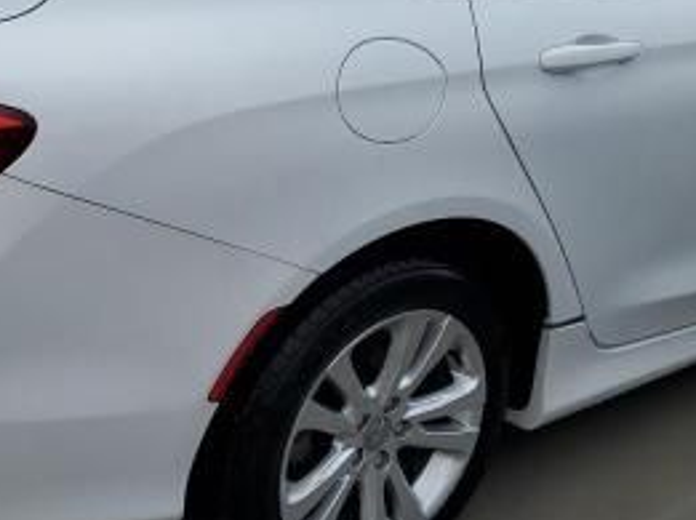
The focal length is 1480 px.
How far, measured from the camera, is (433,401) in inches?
108

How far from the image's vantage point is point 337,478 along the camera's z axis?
2.64 meters

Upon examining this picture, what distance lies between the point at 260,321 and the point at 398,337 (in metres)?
0.38

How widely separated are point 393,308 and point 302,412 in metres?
0.24

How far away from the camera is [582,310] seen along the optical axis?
9.59 feet

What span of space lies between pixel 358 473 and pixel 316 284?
1.42ft

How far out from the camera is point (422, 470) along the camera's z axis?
2853mm

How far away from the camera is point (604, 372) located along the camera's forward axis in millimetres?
3050

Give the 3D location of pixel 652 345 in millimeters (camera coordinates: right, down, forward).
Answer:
(641, 179, 3137)

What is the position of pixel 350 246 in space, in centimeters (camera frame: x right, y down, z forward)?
(0, -2, 239)

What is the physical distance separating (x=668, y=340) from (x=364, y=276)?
956 millimetres

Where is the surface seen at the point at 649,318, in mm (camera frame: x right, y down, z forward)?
(627, 121, 3093)

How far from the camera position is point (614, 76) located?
2.79 metres

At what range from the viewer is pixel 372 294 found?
2.49 metres

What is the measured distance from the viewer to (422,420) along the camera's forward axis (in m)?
2.74

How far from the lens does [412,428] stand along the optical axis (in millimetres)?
2733
